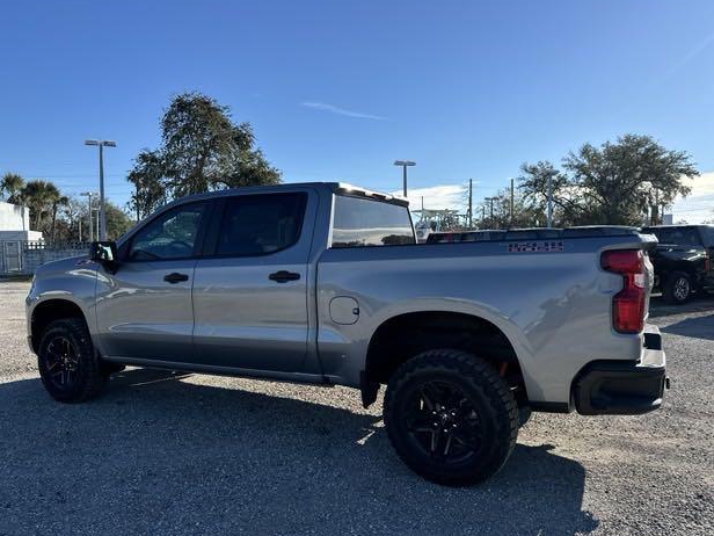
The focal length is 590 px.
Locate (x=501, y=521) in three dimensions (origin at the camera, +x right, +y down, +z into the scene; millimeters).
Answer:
(805, 1413, 3309)

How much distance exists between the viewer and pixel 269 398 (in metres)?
5.76

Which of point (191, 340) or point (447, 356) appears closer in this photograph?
point (447, 356)

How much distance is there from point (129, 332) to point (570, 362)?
3642mm

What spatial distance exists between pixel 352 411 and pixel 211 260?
6.18 ft

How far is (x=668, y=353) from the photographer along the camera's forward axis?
25.8 ft

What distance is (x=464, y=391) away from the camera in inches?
143

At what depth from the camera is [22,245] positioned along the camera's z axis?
30243mm

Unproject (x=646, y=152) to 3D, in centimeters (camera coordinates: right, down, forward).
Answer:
(2063, -823, 4252)

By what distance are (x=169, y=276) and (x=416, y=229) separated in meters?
2.59

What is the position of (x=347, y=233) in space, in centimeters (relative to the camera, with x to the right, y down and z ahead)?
(-8, -26, 456)

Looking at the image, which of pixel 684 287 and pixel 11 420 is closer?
pixel 11 420

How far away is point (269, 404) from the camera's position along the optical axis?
5573 millimetres

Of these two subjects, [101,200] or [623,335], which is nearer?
[623,335]

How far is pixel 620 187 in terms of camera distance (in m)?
43.2

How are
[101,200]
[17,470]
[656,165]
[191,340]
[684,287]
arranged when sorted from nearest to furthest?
[17,470] → [191,340] → [684,287] → [101,200] → [656,165]

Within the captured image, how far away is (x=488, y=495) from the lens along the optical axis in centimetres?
363

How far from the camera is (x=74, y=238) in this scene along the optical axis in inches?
2717

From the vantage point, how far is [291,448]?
4.45 m

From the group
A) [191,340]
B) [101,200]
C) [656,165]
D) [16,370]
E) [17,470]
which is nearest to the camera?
[17,470]

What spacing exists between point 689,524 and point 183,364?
12.2 feet

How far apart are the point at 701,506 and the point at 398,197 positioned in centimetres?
329

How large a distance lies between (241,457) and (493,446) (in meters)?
1.81
